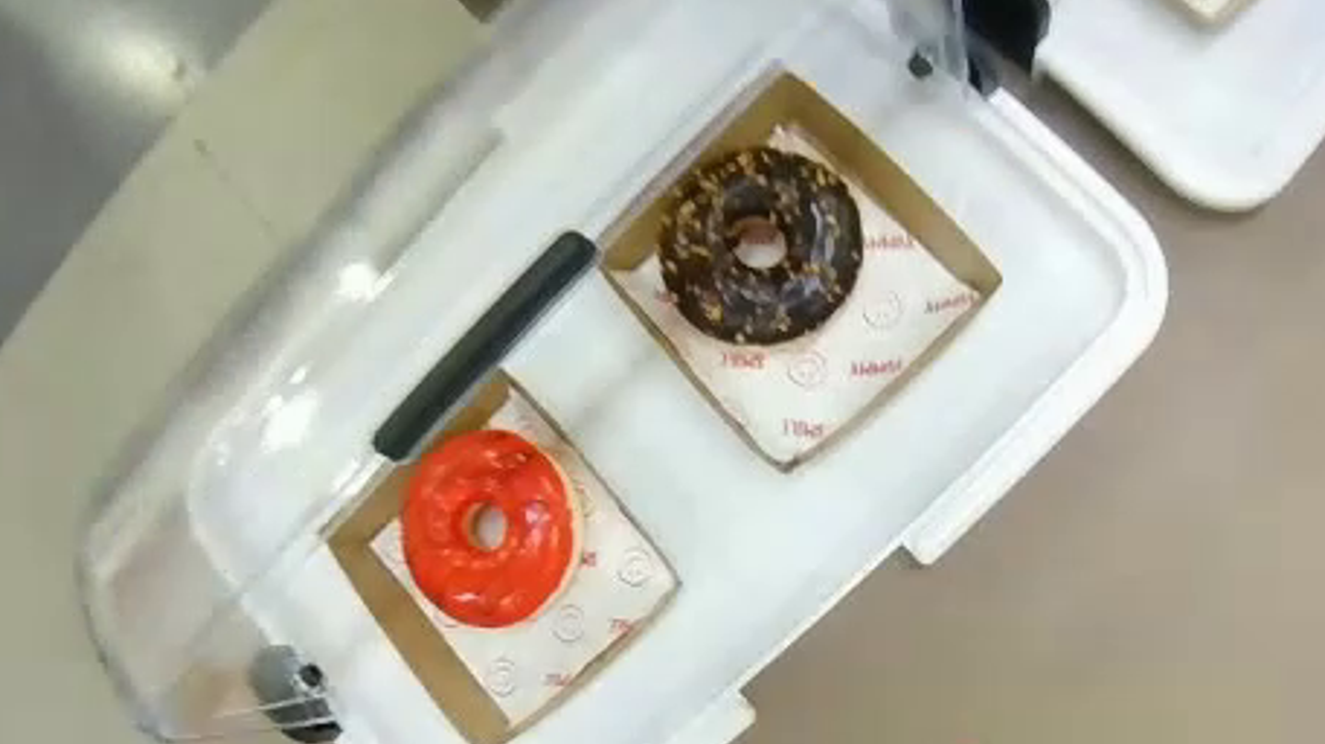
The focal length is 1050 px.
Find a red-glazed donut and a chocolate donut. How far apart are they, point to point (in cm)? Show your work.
Red-glazed donut: at (489, 469), depth ≈ 49.3 cm
Chocolate donut: at (759, 193), depth ≈ 45.2 cm
Gap across the image ≈ 17.3 cm
Depth gap = 49.3 − 45.2 = 4.1 cm
Total distance = √(gap across the image² + depth gap²) = √(17.3² + 4.1²) = 17.8 cm
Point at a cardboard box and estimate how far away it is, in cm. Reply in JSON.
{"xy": [791, 106], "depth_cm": 45.5}
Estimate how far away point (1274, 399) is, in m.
0.395
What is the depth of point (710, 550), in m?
0.483
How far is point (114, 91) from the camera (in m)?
1.841
